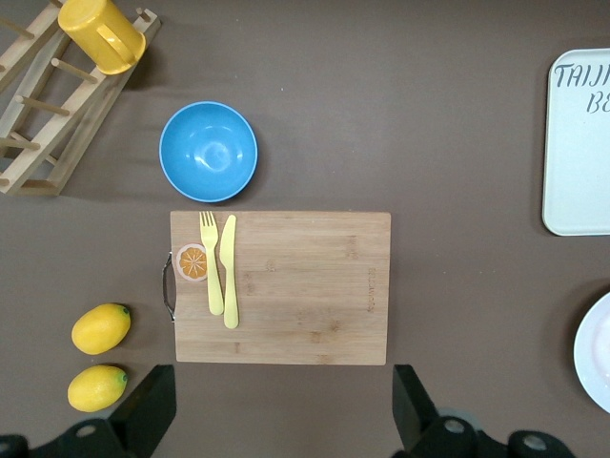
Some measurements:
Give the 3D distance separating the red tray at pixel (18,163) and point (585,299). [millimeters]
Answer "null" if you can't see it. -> null
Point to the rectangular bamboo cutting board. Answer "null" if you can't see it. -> (305,286)
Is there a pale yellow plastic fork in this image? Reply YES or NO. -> YES
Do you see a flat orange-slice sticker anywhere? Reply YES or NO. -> YES
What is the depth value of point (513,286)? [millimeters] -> The range from the camera to point (513,286) is 566 mm.
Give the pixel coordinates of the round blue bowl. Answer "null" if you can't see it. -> (208,152)
